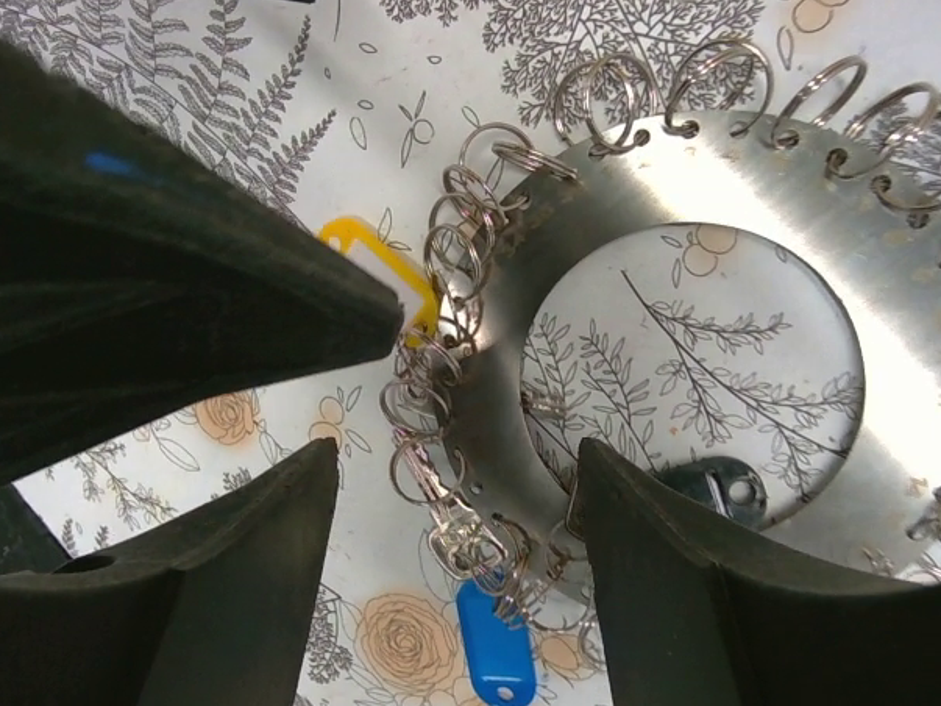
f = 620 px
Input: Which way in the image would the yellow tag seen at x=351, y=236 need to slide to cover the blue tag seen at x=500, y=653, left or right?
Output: right
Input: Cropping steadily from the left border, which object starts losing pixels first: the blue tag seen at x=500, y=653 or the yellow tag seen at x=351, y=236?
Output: the yellow tag
